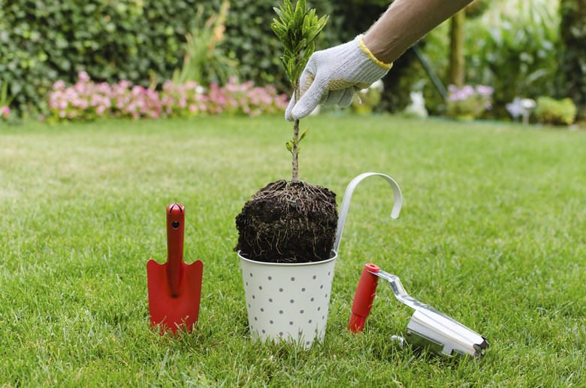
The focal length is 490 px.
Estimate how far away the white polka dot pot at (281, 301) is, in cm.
143.2
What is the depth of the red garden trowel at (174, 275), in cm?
145.8
